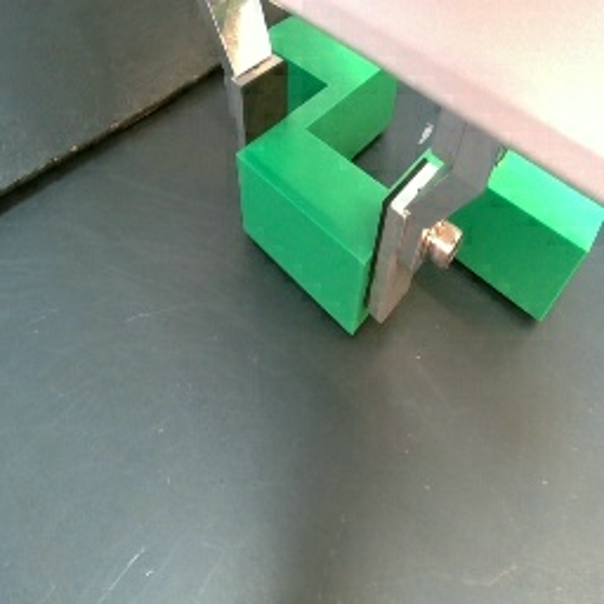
nearest to cam (the spot at (123, 541)|the spot at (154, 46)) = The spot at (123, 541)
d(the spot at (222, 104), the spot at (359, 239)) = 0.130 meters
depth order the spot at (79, 135) vs the spot at (359, 239) - farther = The spot at (79, 135)
the spot at (79, 135) / the spot at (322, 53) distance = 0.128 meters
the spot at (322, 53) camera depth = 0.193 meters
the spot at (114, 508) range from camera = 0.111 meters
viewer distance to the spot at (222, 104) = 0.216 meters
